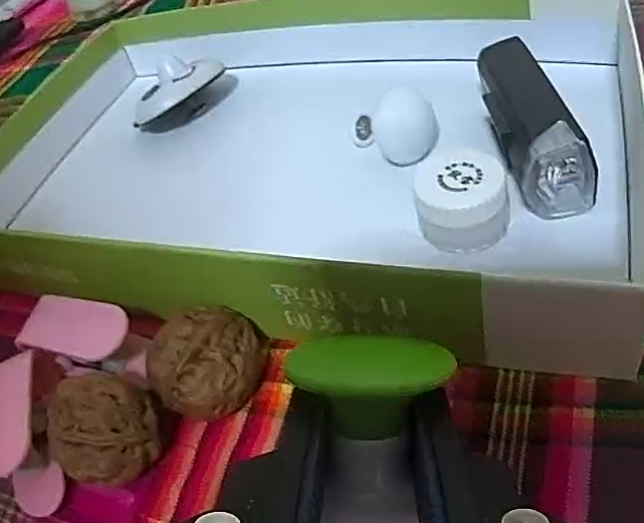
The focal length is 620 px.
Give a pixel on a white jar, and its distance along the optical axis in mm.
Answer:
[461,206], 159 mm

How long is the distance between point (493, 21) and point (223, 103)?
4.70 inches

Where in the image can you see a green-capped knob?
(374,372)

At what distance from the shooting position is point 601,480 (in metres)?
0.12

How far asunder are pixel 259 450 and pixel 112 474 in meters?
0.04

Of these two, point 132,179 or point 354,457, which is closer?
point 354,457

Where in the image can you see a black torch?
[537, 126]

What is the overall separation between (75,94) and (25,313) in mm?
116

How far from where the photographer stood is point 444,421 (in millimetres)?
103

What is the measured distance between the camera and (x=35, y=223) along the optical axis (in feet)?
0.78

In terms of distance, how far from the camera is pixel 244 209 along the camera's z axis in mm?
210

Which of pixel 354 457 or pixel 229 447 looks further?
pixel 229 447

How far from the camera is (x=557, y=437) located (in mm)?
129

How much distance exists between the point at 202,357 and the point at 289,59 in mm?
165

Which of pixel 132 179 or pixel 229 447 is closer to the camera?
pixel 229 447

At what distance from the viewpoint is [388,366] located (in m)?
0.11

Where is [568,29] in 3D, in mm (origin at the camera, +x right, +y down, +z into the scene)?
(94, -89, 212)

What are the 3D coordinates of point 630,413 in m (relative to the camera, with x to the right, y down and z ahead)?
(0.071, 0.036, 0.127)

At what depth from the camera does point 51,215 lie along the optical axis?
239 millimetres

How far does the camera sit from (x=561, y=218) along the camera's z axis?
0.561 feet
